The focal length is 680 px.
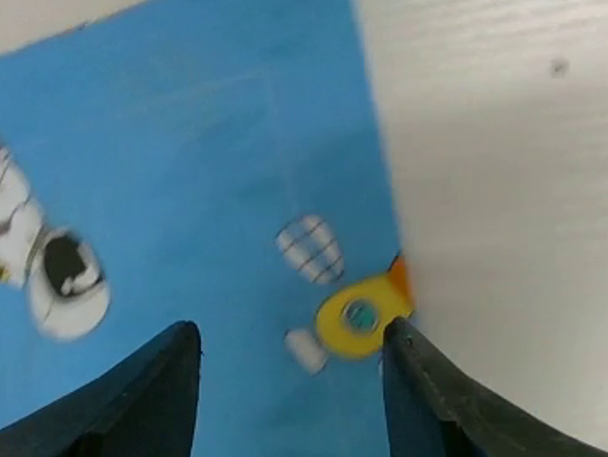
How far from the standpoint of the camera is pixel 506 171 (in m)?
0.17

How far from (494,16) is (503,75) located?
15 mm

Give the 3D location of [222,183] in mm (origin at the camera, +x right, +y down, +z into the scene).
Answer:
(-24, -13, 199)

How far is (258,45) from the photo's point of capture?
18.7cm

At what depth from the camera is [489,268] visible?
0.18m

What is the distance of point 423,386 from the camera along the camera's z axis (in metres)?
0.10

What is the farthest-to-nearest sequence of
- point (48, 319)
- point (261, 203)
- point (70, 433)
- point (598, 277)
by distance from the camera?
point (48, 319)
point (261, 203)
point (598, 277)
point (70, 433)

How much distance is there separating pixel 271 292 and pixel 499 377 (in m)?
0.07

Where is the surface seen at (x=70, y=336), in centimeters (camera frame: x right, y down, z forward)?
(-7.9, 3.7, 22.8)

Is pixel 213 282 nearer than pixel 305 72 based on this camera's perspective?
No

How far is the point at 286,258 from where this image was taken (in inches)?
7.81

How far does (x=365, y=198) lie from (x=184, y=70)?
0.06 meters

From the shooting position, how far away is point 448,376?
0.352 ft

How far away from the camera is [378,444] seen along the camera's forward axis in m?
0.20

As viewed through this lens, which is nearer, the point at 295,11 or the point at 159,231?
the point at 295,11

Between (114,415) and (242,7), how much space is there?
12.8 cm

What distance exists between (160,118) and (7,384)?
4.58 inches

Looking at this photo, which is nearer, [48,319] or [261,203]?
[261,203]

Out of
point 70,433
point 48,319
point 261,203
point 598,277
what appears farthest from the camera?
point 48,319

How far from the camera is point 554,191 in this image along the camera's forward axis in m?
0.17

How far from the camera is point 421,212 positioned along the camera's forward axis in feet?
0.60

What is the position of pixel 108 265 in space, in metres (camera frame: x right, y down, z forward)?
(-0.063, 0.012, 0.217)

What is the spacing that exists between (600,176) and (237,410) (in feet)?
0.42
